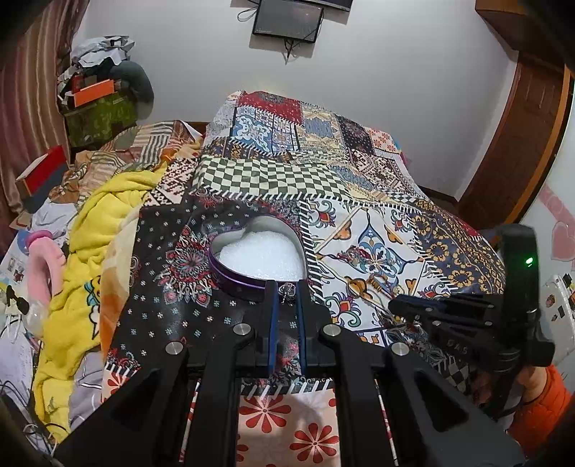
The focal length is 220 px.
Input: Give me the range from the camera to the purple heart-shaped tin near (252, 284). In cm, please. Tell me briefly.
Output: 18.9 centimetres or so.
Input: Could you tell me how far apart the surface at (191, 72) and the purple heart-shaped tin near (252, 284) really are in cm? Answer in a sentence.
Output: My estimate is 159.1 centimetres.
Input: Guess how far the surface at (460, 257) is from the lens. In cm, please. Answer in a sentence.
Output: The camera is 27.6 centimetres from the surface at (460, 257).
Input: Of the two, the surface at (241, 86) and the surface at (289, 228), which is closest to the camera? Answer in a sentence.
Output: The surface at (289, 228) is the nearer one.
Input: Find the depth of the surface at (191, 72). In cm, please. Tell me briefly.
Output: About 111.2 centimetres.
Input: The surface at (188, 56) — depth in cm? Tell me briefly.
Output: 102.1 centimetres.
